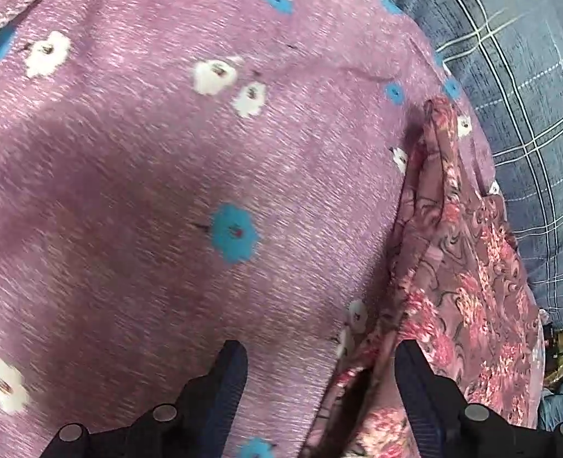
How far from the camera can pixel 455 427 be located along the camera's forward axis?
64mm

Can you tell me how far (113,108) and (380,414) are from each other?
178 millimetres

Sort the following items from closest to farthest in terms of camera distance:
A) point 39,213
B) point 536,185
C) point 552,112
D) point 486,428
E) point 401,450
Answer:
point 486,428 → point 39,213 → point 401,450 → point 552,112 → point 536,185

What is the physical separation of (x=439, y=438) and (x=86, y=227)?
0.440ft

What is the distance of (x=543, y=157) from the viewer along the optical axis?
0.341 m

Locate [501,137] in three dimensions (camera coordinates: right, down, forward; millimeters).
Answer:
(267, -122, 343)

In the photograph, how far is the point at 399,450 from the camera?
130mm

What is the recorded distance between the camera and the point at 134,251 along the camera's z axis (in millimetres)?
124

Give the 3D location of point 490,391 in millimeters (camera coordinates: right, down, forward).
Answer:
(184, 143, 231)

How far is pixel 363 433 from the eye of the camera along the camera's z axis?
12.2 cm

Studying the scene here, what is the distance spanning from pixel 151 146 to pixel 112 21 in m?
0.074

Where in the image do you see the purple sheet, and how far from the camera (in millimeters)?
(118, 208), 124 millimeters

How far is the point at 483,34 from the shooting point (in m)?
0.263

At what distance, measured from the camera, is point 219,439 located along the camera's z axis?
0.079 m

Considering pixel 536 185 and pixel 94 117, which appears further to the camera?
pixel 536 185

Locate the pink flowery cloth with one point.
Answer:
(453, 318)

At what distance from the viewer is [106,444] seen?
0.219 feet

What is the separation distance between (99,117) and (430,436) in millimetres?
165

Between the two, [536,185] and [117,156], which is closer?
[117,156]
